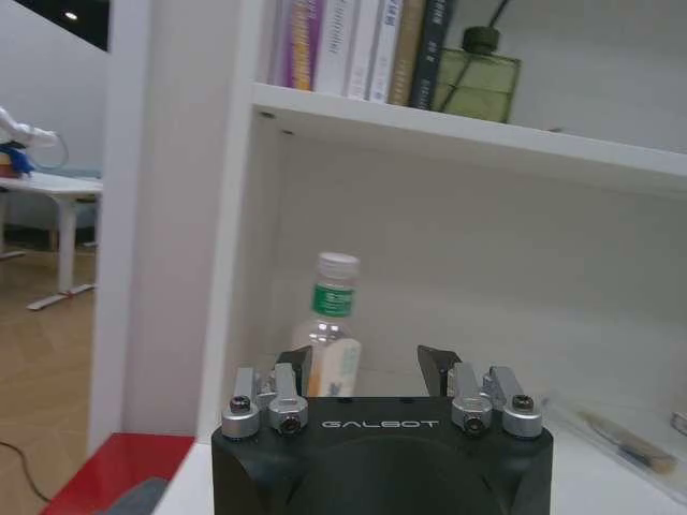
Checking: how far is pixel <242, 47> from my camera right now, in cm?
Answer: approximately 34.9 cm
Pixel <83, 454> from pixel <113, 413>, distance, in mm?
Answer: approximately 964 mm
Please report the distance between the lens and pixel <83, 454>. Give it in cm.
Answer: approximately 139.6 cm
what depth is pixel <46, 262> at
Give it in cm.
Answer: approximately 340.3 cm
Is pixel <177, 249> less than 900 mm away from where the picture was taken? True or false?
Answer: true
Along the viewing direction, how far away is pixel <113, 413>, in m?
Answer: approximately 0.674 m
